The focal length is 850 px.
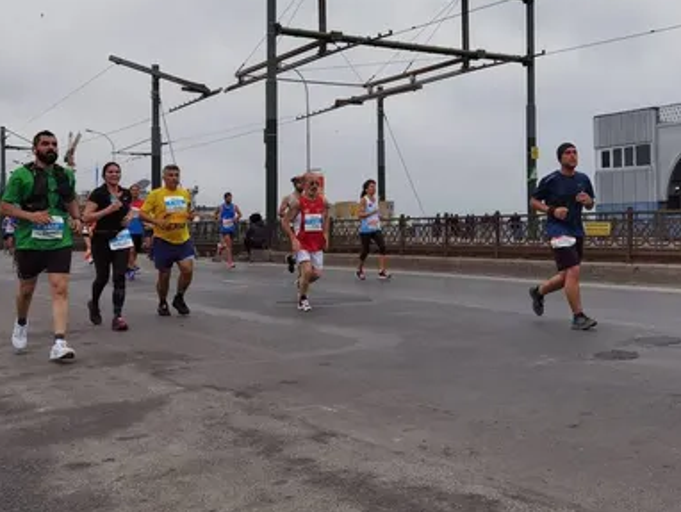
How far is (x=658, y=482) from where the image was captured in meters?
3.56

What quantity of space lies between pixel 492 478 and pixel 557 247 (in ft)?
16.5

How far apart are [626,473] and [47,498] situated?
97.7 inches

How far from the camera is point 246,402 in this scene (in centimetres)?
542

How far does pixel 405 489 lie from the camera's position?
3.63 metres

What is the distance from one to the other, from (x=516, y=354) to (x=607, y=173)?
5737 centimetres

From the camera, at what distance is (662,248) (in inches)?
620

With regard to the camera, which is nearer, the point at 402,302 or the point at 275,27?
the point at 402,302

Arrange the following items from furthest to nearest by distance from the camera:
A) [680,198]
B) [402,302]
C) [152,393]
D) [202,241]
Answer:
[680,198]
[202,241]
[402,302]
[152,393]

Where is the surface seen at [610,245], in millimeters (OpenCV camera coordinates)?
(5478, -208, 16878)

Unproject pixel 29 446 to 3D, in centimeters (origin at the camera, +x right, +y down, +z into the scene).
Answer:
(-159, 98, 458)

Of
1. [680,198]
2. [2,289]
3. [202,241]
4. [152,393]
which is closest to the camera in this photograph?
[152,393]

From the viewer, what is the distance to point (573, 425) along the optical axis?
4.55 metres

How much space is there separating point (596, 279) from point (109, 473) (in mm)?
12527

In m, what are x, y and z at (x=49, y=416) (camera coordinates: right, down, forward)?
(-1.72, 0.94, 5.26)

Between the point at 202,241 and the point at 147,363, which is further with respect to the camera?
the point at 202,241

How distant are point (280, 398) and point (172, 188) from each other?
5.34 metres

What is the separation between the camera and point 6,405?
562cm

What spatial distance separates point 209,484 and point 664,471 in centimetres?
199

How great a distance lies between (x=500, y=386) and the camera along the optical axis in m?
5.66

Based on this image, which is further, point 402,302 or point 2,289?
point 2,289

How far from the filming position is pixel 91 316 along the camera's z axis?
9938 millimetres

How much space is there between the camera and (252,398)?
5.52 metres
